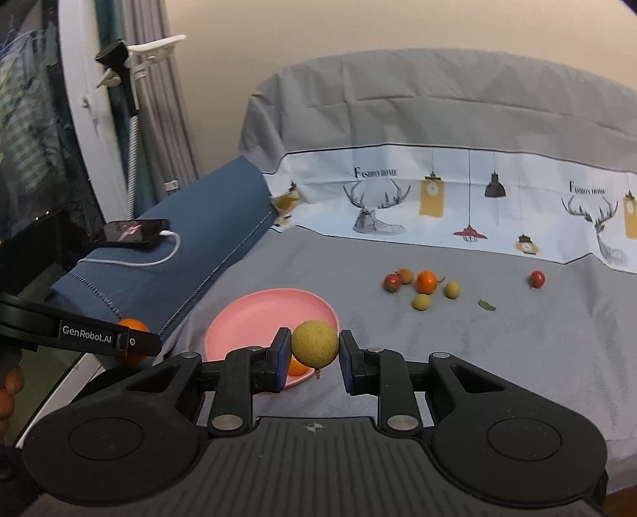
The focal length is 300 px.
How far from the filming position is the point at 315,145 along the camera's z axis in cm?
76.2

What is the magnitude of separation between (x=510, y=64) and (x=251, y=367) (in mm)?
885

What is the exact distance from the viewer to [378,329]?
438 mm

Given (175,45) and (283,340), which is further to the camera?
(175,45)

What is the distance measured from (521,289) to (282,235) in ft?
1.708

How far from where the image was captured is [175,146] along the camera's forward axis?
100.5cm

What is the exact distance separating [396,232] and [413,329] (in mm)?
305

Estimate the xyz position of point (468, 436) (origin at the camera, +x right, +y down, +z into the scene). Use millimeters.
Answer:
(32, 35, 49)

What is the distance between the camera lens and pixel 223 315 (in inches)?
18.33

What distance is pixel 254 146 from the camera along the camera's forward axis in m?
0.817

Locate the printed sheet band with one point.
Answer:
(458, 199)

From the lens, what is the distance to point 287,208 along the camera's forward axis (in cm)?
81.3

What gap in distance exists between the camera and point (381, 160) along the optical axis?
0.730 m

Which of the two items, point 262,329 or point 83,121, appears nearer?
point 262,329

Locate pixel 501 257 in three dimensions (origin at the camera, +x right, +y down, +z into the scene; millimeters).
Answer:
(384, -20, 533)

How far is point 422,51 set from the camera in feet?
1.953

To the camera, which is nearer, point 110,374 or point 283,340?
point 283,340

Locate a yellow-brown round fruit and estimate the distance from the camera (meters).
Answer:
(315, 344), 0.123 meters

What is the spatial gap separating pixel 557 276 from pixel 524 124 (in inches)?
16.18
